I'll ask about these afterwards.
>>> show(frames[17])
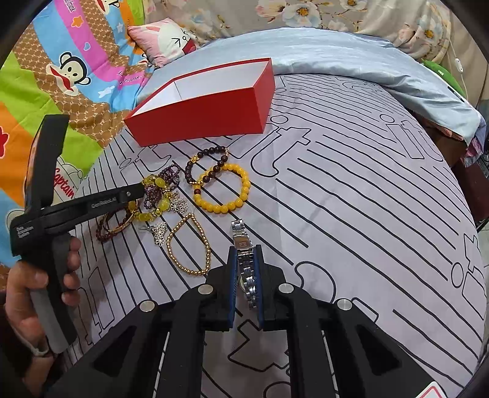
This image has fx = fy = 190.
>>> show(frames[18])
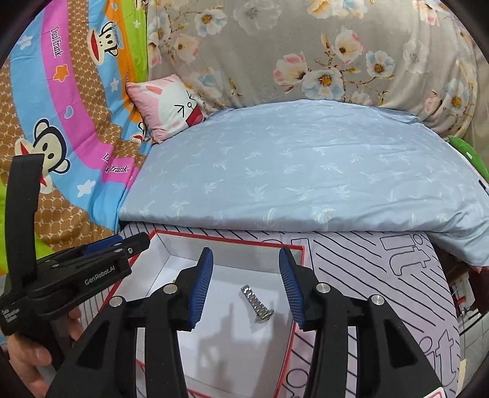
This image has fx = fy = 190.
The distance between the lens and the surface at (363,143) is 47.3 cm.
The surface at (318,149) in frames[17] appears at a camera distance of 19.9 cm.
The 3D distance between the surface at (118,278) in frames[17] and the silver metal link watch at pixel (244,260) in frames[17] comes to 14.8 cm.
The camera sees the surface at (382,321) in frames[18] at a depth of 5.0 cm.
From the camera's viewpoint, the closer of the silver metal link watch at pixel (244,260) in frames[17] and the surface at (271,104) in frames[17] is the silver metal link watch at pixel (244,260) in frames[17].
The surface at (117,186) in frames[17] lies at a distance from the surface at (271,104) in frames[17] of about 28.0 cm.
